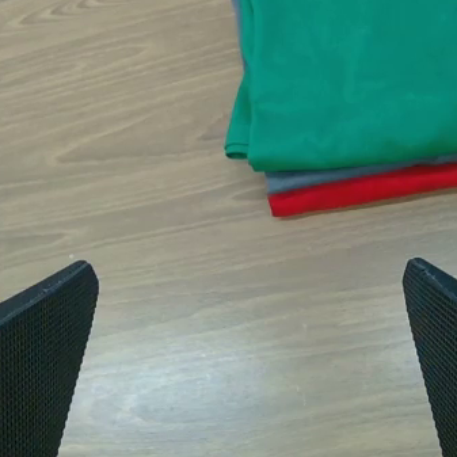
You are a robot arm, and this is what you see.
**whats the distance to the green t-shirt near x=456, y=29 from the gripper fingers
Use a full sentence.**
Measured from the fingertips, the green t-shirt near x=456, y=29 is 26.8 centimeters away.

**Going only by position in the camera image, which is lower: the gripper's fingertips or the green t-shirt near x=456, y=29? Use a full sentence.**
In the camera image, the gripper's fingertips appear lower than the green t-shirt near x=456, y=29.

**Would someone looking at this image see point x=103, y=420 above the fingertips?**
No.

